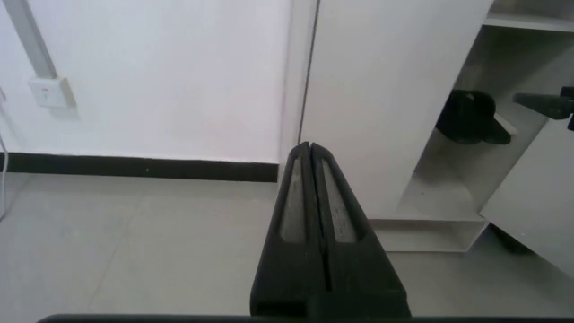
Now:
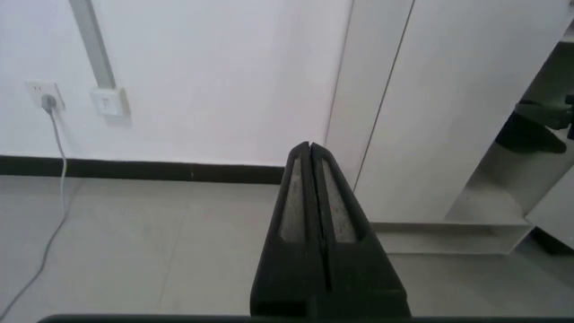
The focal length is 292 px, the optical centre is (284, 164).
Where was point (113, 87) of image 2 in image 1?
[54, 76]
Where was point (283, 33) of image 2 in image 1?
[226, 22]
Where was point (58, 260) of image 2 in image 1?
out of view
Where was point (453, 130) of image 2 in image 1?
[388, 119]
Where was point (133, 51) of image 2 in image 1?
[71, 40]
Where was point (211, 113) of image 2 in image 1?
[158, 105]
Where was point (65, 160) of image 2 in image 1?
[6, 154]
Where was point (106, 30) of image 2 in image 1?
[39, 17]
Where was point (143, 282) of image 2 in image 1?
[78, 277]
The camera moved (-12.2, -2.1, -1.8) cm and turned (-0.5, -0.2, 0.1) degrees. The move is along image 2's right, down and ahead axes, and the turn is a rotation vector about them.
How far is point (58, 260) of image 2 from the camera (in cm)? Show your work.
Match in image 1: out of view, so can't triangulate
Depth by eye ≈ 64.3 cm
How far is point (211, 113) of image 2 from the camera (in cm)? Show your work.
Match in image 1: (158, 105)
Lens distortion: small
Without the rotation = (158, 105) rotated by (0.5, 0.2, -0.1) degrees = (159, 103)
Disparity in x = 159 − 211 = -52 px
Pixels from centre = 159 − 284 = -125 px
Depth = (focal length × move right − pixels from centre × move ahead) ÷ disparity = (292 × (-12.2) − (-125) × (-1.8)) ÷ (-52) = (-3562.4 − 225) ÷ (-52) = -3787.4 ÷ (-52) = 72.8 cm
